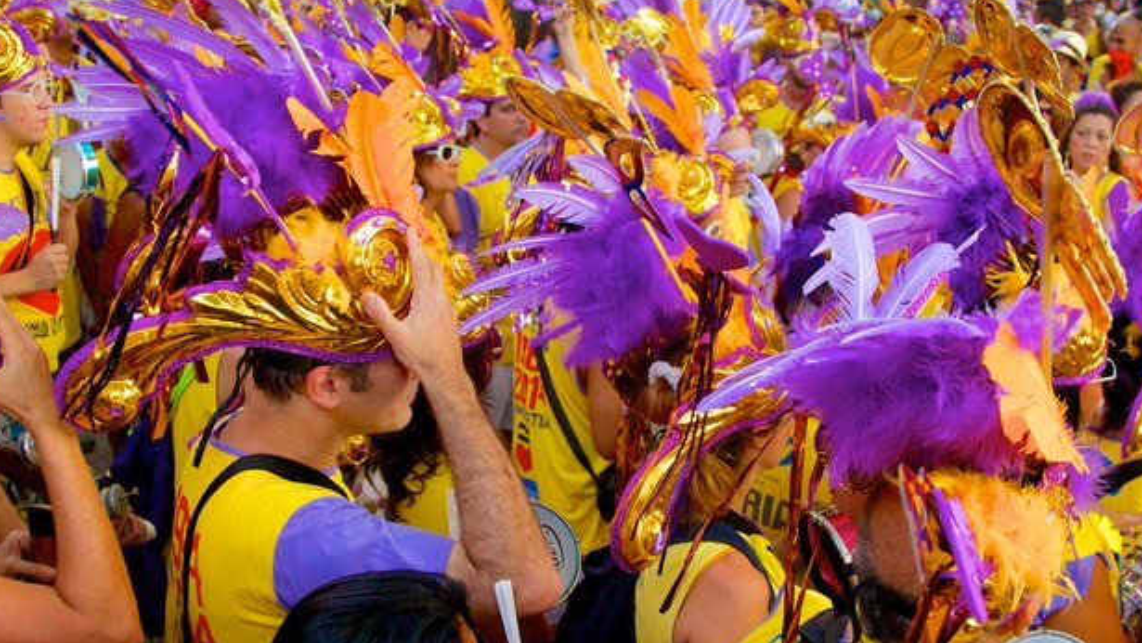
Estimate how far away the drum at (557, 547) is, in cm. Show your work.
Edges: (534, 500), (568, 594)
True span ≈ 21.7 cm
Span in pixels = √((568 - 534)² + (594 - 500)²) = 100 px
Focal length ≈ 1270 px
Depth = focal length × true span / span in pixels = 1270 × 21.7 / 100 = 275.6 cm
